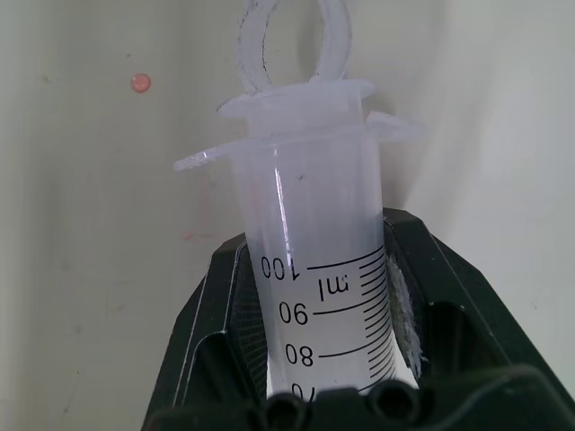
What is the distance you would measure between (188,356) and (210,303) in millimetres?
11

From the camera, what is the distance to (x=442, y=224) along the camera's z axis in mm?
106

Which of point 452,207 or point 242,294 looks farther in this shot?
point 452,207

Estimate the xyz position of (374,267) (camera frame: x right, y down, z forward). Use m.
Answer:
(0.020, 0.012, 0.078)

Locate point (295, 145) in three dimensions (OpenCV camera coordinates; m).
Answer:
(0.002, -0.014, 0.072)

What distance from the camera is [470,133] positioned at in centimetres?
10.2

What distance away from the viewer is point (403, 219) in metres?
0.079

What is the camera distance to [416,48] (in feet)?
0.318

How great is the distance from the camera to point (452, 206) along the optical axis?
4.13 inches

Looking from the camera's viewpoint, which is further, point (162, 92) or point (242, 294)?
point (162, 92)

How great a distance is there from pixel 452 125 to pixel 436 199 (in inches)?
0.86

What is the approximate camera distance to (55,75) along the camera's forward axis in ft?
0.333

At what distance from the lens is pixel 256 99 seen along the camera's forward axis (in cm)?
7.3

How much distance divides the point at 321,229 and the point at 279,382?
3.9 cm

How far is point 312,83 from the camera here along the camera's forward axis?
7.2cm

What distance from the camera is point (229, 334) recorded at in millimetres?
63

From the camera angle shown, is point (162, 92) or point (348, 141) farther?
point (162, 92)

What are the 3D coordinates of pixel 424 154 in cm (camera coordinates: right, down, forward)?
(4.1, -1.7, 10.2)

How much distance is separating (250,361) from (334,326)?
2.0 centimetres

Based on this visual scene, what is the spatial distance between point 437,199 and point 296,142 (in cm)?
5.5
